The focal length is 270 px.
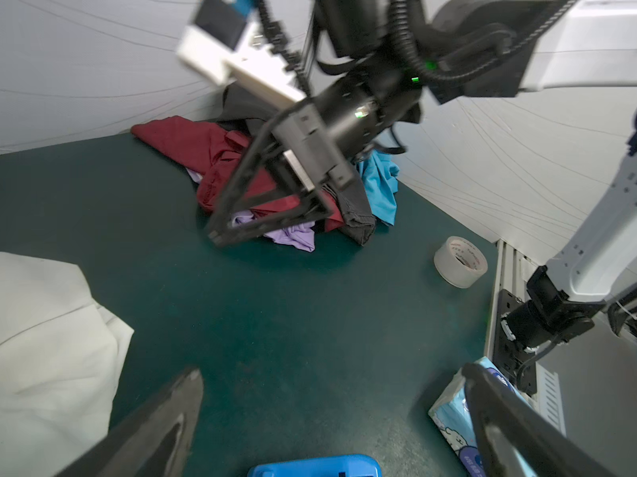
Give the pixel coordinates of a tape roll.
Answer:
[460,262]

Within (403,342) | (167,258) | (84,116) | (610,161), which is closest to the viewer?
(167,258)

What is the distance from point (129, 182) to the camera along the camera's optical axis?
0.426 m

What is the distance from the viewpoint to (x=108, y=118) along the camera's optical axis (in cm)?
46.8

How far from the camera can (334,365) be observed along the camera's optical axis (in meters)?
0.352

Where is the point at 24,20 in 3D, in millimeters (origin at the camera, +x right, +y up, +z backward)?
(-348, 243, -334)

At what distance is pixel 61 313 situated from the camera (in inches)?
10.27

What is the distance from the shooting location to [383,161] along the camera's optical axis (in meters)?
0.657

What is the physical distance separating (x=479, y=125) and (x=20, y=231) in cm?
84.1

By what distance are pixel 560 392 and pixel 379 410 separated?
37.9 centimetres

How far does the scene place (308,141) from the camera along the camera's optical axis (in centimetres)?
17.9

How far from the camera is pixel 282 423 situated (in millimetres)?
292

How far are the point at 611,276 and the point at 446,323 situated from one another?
0.232 m

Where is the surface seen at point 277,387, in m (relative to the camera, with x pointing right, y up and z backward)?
(-0.046, -0.160, -0.313)

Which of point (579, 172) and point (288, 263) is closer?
point (288, 263)

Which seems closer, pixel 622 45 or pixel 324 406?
pixel 622 45

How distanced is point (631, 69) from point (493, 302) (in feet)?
1.505

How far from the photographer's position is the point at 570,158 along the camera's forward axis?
0.583 meters
